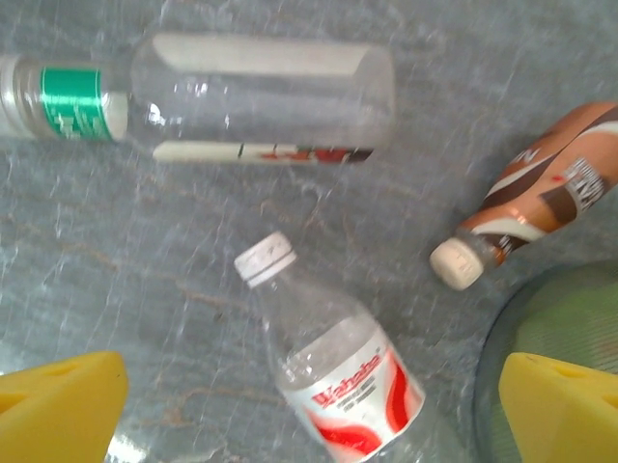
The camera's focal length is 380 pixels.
(1) From the camera's point of view, is the point at (194, 445) more than 0.4m away? Answer in JSON.
Solution: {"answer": false}
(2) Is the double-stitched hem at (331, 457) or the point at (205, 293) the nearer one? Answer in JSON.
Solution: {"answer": null}
(3) Give the pixel coordinates of a red-labelled bottle. Answer in JSON.
Solution: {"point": [343, 381]}
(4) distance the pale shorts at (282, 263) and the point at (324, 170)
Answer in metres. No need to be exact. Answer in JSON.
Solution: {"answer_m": null}
